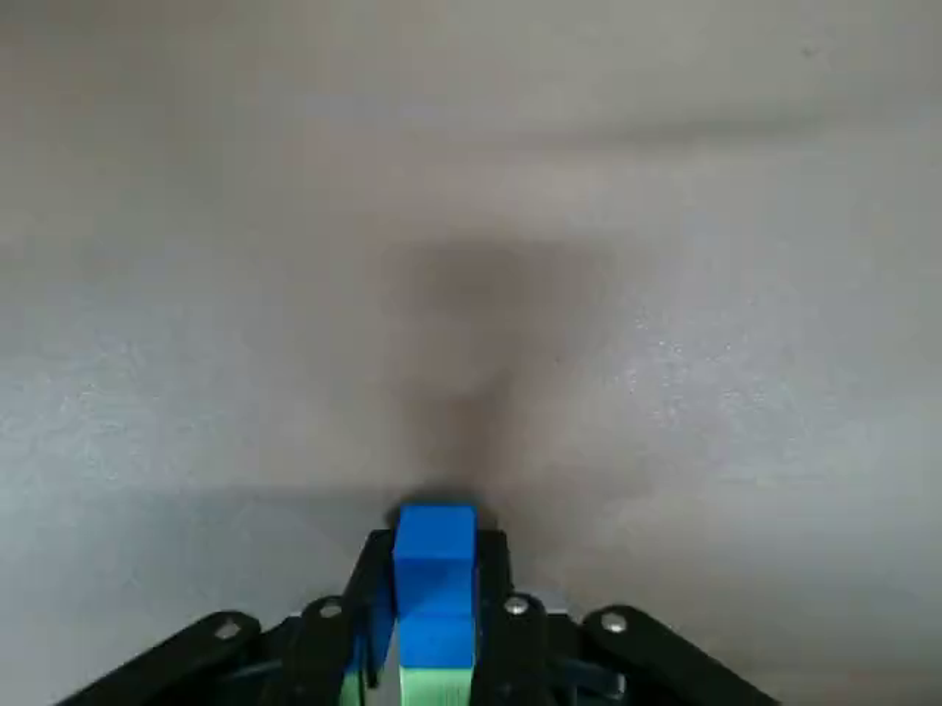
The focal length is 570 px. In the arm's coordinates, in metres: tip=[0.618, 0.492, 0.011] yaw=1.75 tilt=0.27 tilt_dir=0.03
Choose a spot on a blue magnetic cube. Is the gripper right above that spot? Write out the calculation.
Blue magnetic cube: at (436, 539)
Going straight down, the gripper lands at: (441, 554)
Error right in the image ≈ 0.000 m
Error up in the image ≈ 0.016 m
Image right, in the arm's axes = (cos(yaw), sin(yaw)) = (cos(1.75), sin(1.75)) = (-0.178, 0.984)
Image up, in the arm's axes = (-sin(yaw), cos(yaw)) = (-0.984, -0.178)
Move = error right × image right + error up × image up = 0.000 × (-0.178, 0.984) + 0.016 × (-0.984, -0.178) = (-0.016, -0.003) m
New position = tip + move = (0.618, 0.492) + (-0.016, -0.003) = (0.602, 0.489) m
Distance to move = √((-0.016)² + (-0.003)²) = 0.016 m
Lined up (within 0.02 m)? 0.016 < 0.02, so yes
